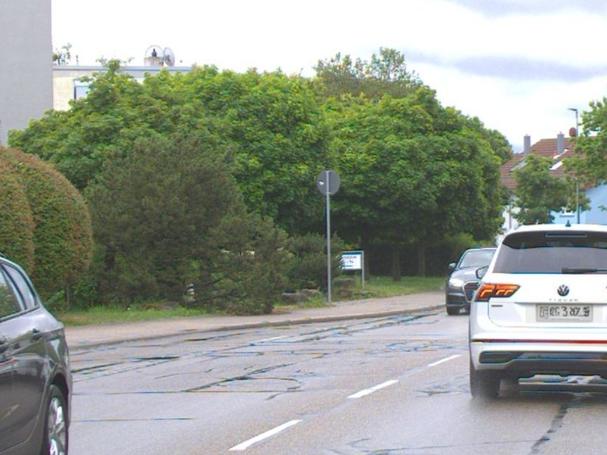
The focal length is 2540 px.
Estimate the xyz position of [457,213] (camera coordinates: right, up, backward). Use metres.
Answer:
(4.51, 0.41, -74.43)

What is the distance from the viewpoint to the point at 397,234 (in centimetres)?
7678

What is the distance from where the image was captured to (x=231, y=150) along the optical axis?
5204 centimetres

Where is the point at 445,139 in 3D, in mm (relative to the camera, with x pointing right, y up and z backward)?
(4113, 2527, -73216)

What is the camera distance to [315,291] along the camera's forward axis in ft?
183

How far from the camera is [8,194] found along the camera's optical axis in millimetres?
44865

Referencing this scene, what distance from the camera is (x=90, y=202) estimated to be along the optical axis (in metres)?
46.5

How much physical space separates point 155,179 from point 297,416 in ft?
98.5

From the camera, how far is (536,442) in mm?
18888

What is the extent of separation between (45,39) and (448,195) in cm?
1225

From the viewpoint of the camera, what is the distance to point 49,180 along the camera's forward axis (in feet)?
152

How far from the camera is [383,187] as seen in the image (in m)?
72.4

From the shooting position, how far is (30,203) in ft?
148

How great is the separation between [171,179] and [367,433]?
3204 centimetres

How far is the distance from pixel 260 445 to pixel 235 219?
111 ft

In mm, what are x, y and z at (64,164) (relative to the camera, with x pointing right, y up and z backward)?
(-4417, 1155, -46919)
